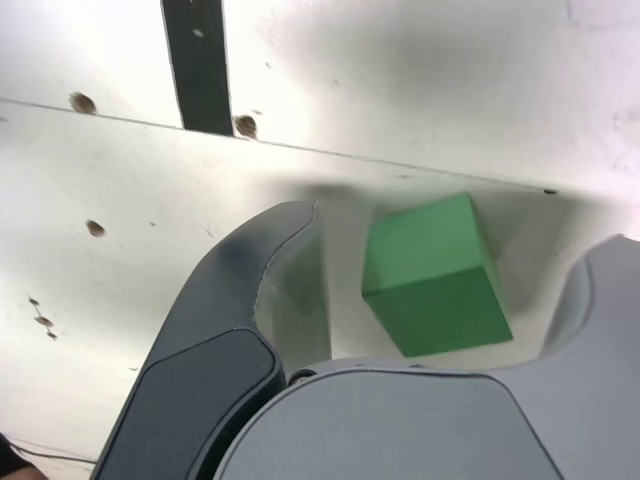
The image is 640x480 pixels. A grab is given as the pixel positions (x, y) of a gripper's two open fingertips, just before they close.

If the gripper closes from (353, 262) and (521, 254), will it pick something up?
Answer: Yes

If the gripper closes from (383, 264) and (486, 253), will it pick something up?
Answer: No

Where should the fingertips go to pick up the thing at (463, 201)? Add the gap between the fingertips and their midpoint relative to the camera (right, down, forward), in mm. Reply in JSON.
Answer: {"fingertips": [[351, 281], [538, 228]], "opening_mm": 75, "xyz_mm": [46, 7, 152]}

